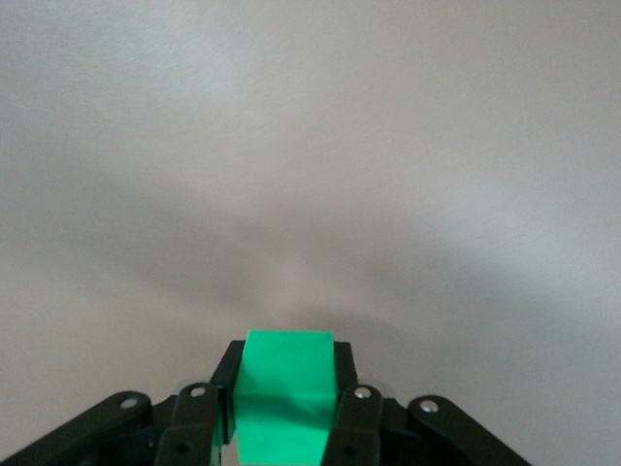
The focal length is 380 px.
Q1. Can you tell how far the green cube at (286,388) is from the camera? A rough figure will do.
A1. 0.13 m

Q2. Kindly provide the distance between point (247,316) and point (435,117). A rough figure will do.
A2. 0.16 m

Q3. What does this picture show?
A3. A black robot gripper holds a bright green block in front of a plain, pale surface.

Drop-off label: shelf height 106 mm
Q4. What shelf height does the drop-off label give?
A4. 106 mm

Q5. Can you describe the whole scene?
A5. Two black jointed gripper fingers with silver-coloured screws come in from the bottom of the view and hold a green block between them. Behind them is a plain greyish-beige surface with soft shadows and lighter patches. Nothing else is in view.

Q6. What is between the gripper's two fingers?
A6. A green block is between the two black fingers.

